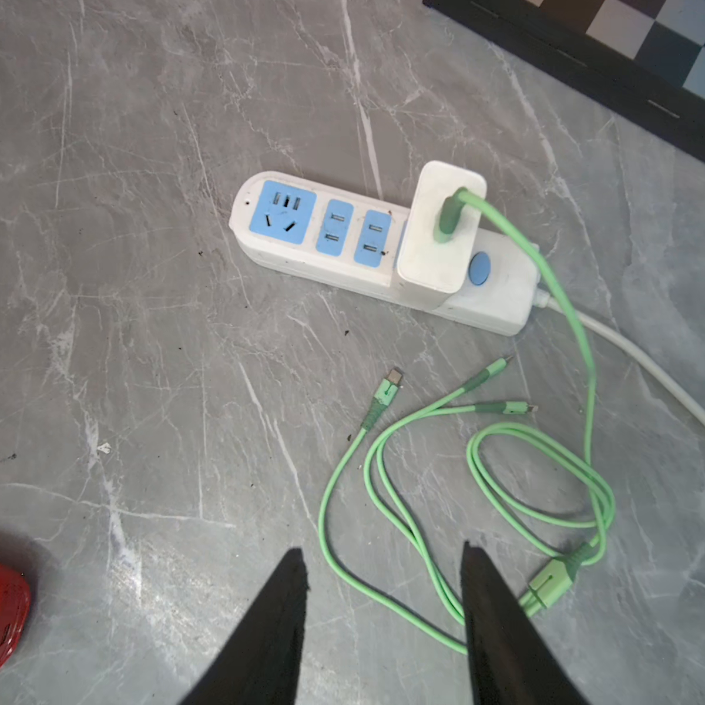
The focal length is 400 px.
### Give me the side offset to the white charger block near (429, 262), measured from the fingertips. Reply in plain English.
Something like 0.8 inches right.

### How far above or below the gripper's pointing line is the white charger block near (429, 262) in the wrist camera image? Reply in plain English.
Roughly 1.5 inches up.

